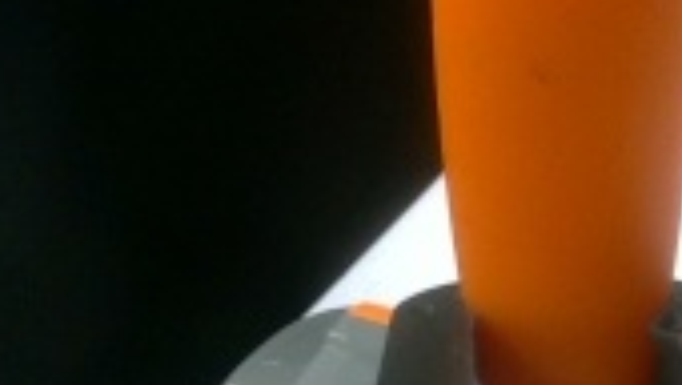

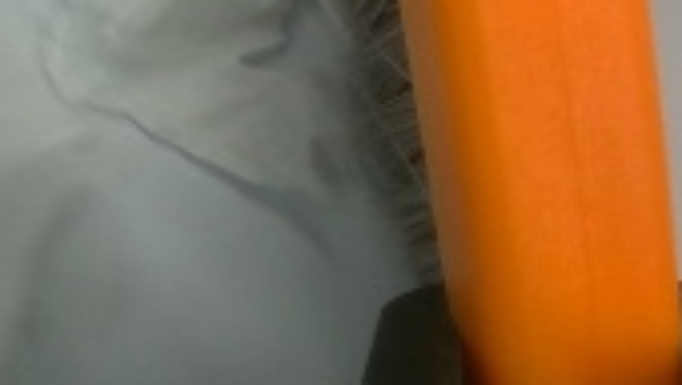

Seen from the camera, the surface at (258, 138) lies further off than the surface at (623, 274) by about 6.6 centimeters.
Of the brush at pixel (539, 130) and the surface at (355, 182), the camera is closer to the brush at pixel (539, 130).
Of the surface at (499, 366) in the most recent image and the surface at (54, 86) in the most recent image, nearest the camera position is the surface at (499, 366) in the most recent image.
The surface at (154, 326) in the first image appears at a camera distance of 93.7 centimeters.
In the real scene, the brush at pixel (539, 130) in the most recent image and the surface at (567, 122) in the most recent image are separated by 0.3 centimeters, point to point.
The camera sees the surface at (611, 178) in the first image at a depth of 8.1 centimeters.
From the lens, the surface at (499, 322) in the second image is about 8.4 centimeters away.
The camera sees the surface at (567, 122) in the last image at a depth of 8.1 centimeters.
